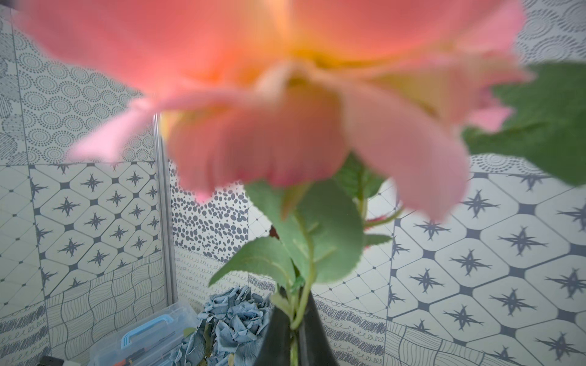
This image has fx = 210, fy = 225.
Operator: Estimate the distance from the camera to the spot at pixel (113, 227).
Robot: The z-distance from the camera to the spot at pixel (113, 227) is 671 mm.
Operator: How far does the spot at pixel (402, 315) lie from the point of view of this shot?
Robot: Measured from the camera, the spot at pixel (402, 315) is 472 mm away.
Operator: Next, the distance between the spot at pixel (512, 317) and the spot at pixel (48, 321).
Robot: distance from the spot at pixel (512, 317) to the spot at pixel (48, 321) is roughly 1090 mm
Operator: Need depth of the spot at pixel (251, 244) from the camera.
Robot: The spot at pixel (251, 244) sits 88 mm from the camera.
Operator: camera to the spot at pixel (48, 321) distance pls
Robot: The distance from the camera to the spot at pixel (48, 321) is 553 mm.
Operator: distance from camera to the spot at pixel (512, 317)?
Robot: Measured from the camera, the spot at pixel (512, 317) is 385 mm away.
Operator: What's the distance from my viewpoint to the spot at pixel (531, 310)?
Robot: The camera's distance to the spot at pixel (531, 310) comes out to 373 mm.
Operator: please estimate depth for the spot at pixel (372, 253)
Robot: The camera sees the spot at pixel (372, 253) at a depth of 487 mm.
